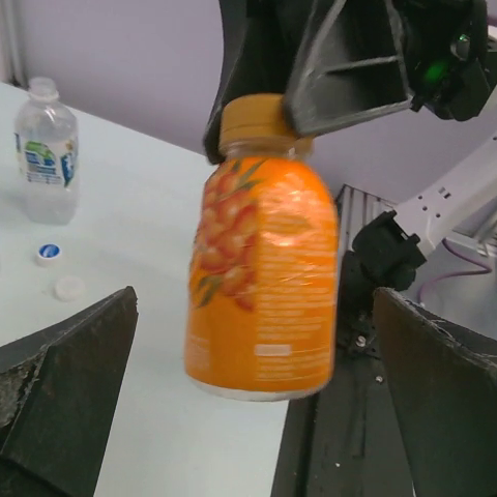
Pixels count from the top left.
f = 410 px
Compared with the spot now at the image centre, does the white cap at (x=69, y=287) slip out of the picture earlier or later when the camera turns right?
a. later
b. earlier
=> b
Copying the photo's arrangement of the orange bottle at (x=262, y=287) and the white cap at (x=69, y=287) onto a shelf, which side would the orange bottle at (x=262, y=287) occupy, right or left?
a. right
b. left
=> a
